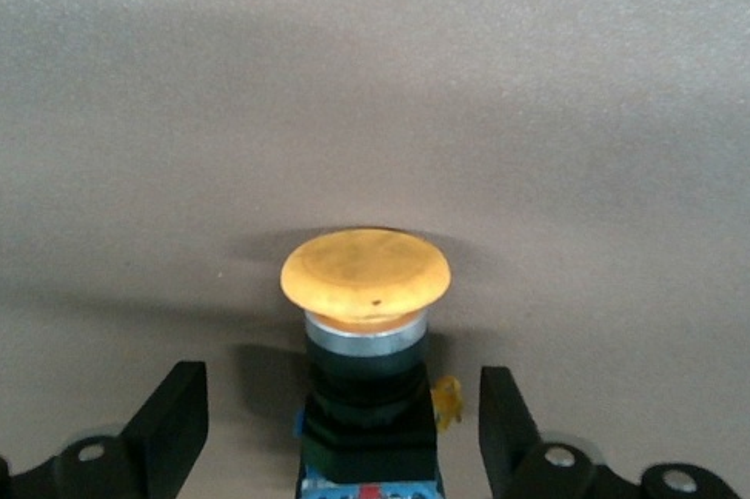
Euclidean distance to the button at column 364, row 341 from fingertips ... 1.8 in
